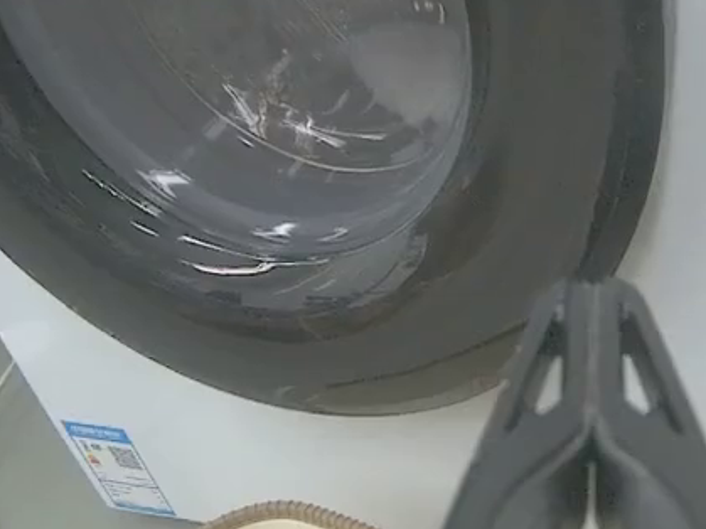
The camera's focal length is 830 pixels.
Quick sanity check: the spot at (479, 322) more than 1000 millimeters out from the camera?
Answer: no
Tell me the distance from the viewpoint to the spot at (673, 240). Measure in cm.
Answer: 40.8
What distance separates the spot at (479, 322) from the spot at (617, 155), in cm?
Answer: 13.7
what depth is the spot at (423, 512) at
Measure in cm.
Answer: 64.1
